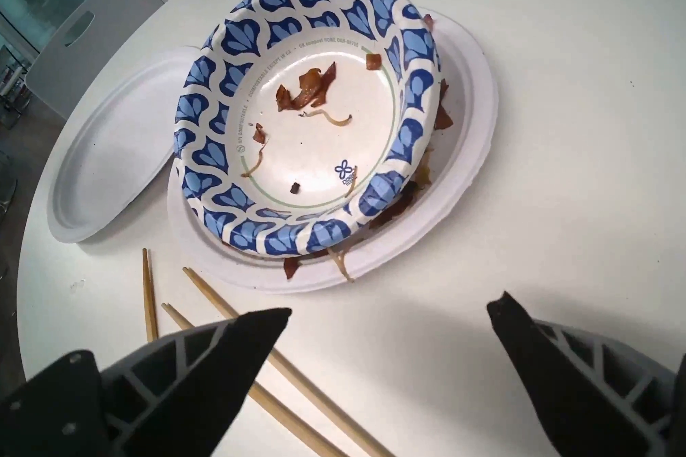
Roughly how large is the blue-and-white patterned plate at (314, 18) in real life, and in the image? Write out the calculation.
Actual span ≈ 17.5 cm
Edge pixels: (203, 223), (408, 0)
Span in the image = √((408 - 203)² + (223 - 0)²) = 303 px
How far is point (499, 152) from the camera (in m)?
0.206
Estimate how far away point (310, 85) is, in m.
0.226
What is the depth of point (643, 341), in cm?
14.1
